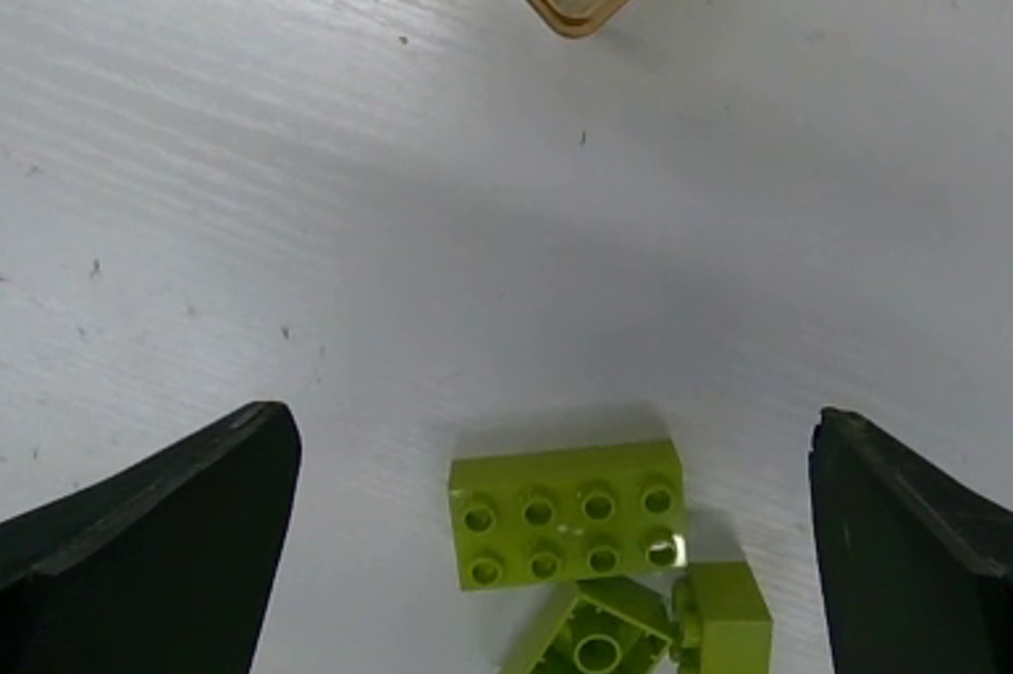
Looking through the camera, the green brick @ (597, 512) is about 0.277 m away.
Judging from the image, the green brick @ (597, 512) is about 0.062 m long.
A grasp on the green brick @ (597, 512) requires a jaw opening of about 0.034 m.
